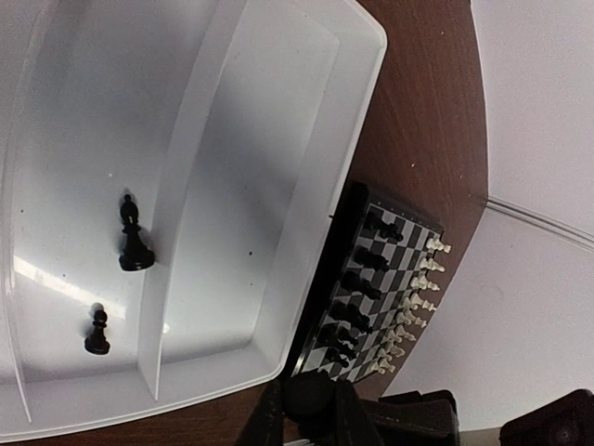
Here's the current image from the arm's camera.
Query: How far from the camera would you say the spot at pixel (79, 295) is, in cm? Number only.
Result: 13.6
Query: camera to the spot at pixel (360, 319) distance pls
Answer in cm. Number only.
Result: 32.2
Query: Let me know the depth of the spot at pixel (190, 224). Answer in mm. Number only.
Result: 175
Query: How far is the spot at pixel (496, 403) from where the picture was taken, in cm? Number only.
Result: 59.8
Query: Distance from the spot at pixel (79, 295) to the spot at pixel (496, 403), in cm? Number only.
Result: 84.8
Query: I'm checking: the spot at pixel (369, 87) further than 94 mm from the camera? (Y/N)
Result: Y
